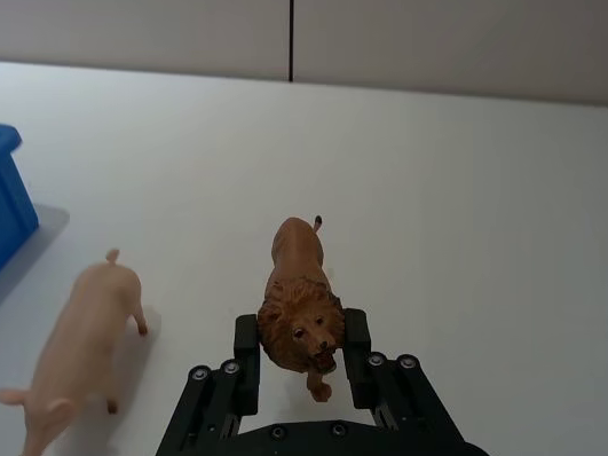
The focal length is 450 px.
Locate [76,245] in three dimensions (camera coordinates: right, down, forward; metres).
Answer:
(-0.150, 0.012, 0.292)

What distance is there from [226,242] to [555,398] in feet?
0.668

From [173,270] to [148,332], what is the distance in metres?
0.046

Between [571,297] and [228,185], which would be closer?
[571,297]

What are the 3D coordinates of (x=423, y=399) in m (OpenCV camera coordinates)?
(0.035, 0.050, 0.134)

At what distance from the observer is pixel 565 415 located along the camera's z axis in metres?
0.218

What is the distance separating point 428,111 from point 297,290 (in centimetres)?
33.7

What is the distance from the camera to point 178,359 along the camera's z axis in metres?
0.234

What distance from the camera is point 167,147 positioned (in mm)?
386

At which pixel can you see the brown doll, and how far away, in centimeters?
(299, 282), 16.9 centimeters

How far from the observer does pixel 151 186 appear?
0.343 m

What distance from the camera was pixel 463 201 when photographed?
13.42 inches

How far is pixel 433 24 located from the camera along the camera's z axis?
43.5 cm

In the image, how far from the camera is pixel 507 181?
362 mm

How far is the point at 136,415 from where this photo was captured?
0.691 ft

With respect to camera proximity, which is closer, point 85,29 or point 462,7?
point 462,7

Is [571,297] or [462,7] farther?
[462,7]

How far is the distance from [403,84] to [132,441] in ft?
1.368
